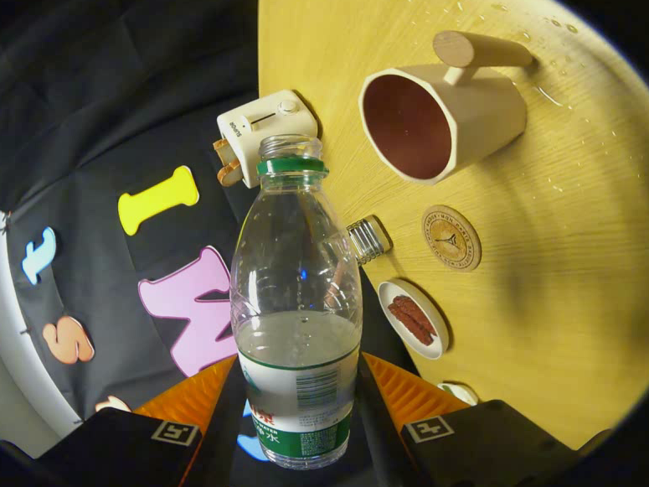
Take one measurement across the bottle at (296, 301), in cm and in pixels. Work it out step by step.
Real span ≈ 5.4 cm
Opposite edges: (231, 305), (361, 298)
Span in pixels = sqrt((361 - 231)^2 + (305 - 298)^2) = 130 px
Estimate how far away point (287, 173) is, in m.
0.107
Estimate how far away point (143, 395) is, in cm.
61.6
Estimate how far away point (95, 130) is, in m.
0.668
